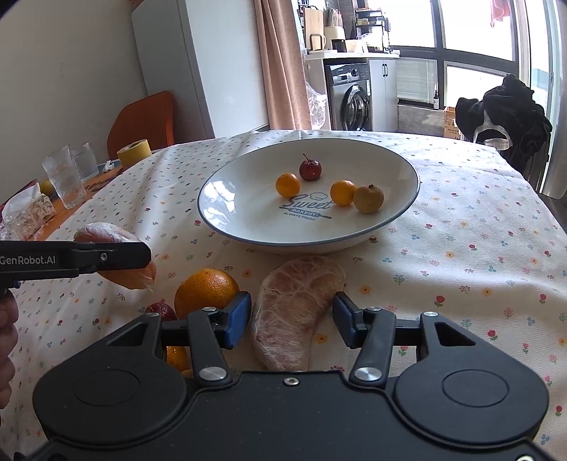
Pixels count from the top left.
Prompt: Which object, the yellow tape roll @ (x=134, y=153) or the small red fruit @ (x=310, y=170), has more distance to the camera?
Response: It would be the yellow tape roll.

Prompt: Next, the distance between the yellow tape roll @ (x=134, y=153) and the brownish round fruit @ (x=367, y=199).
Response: Close to 50.7 cm.

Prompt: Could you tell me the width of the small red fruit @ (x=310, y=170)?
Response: roughly 2.4 cm

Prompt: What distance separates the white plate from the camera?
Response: It's about 26.5 cm away.

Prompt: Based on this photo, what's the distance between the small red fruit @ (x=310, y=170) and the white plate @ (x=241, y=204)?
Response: About 8.4 cm.

